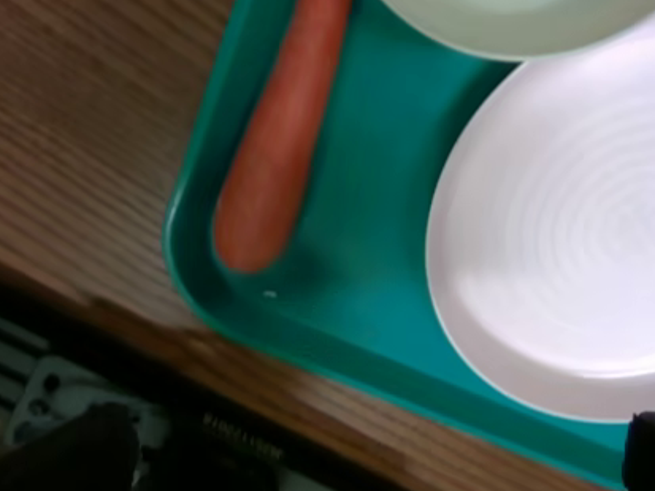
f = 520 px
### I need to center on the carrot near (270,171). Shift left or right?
I'd say left.

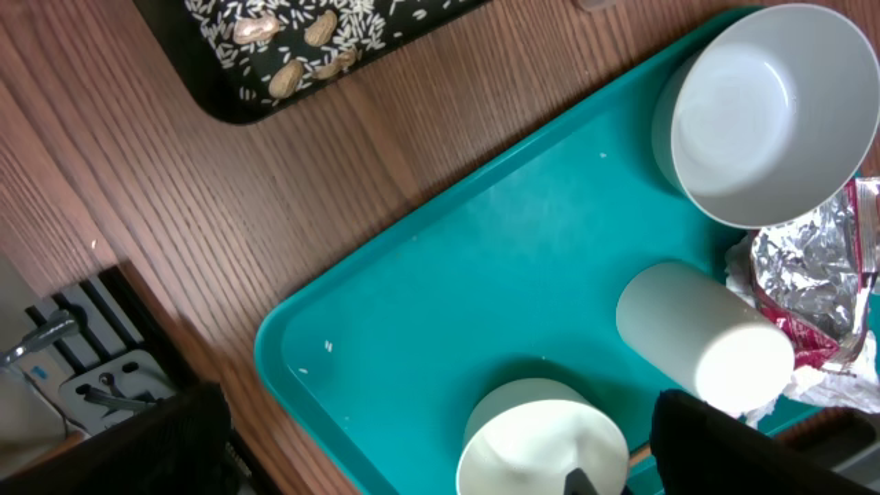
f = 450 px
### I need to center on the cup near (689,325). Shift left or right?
I'd say right.

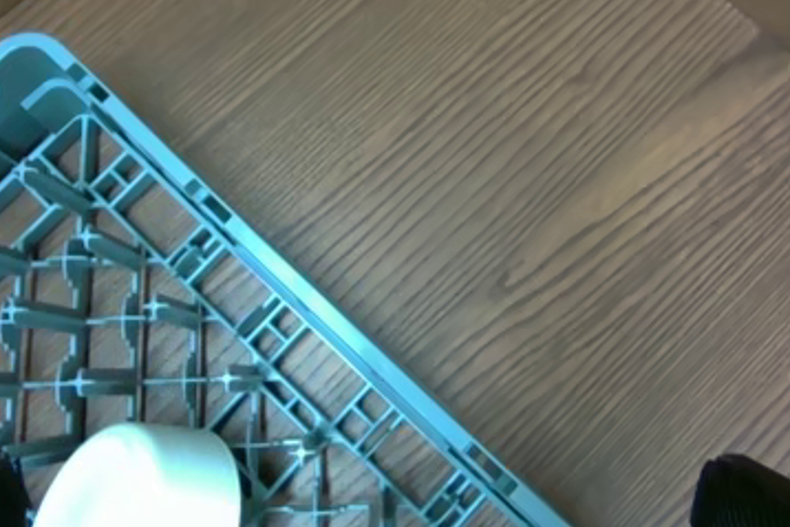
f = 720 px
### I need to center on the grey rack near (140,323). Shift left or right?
I'd say left.

